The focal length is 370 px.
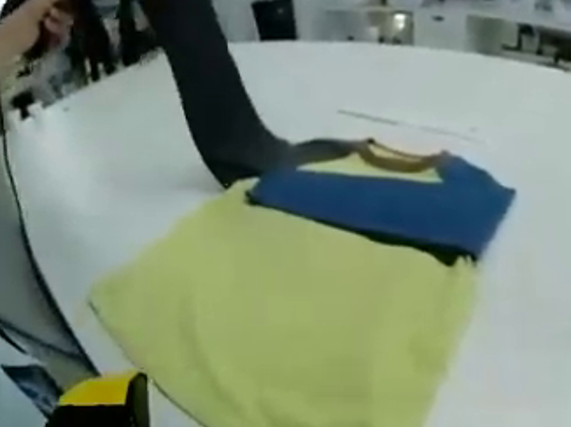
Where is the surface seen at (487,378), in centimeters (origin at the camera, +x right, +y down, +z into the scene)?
(14.3, 12.4, 22.3)

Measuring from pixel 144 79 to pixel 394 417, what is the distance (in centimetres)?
150.3

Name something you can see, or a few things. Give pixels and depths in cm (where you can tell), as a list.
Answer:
- thin cable [21, 231]
- yellow garment [289, 336]: 29.7 cm

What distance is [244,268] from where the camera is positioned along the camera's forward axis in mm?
377

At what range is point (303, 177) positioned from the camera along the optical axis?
49.9 cm

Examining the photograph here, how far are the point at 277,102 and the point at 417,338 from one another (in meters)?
0.64

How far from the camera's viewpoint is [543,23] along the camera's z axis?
1626 millimetres

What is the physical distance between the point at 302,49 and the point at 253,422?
124.7 centimetres

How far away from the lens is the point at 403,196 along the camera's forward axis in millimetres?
421

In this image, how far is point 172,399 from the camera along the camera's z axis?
0.27m

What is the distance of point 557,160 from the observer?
43.1cm

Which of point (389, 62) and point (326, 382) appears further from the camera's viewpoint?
point (389, 62)

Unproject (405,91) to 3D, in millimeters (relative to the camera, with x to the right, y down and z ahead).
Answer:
(249, -263, 734)

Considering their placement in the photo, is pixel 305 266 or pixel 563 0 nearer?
pixel 305 266

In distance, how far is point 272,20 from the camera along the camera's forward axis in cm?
264.4

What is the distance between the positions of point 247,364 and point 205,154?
313 millimetres

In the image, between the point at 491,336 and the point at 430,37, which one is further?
the point at 430,37

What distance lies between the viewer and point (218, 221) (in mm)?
455
